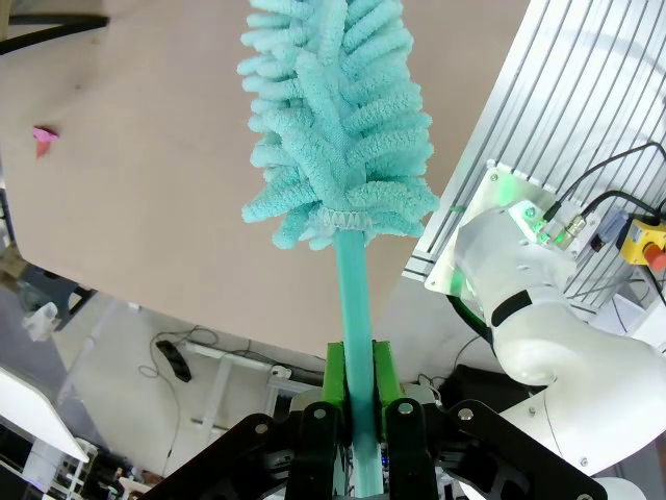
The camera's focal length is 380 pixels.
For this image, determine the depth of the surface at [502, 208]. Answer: 530 millimetres
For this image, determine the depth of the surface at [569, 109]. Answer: 444 millimetres
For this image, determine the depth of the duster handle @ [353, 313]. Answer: 118 millimetres
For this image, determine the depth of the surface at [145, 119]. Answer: 354 millimetres
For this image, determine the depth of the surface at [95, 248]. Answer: 465 millimetres
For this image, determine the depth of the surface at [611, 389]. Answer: 255 millimetres
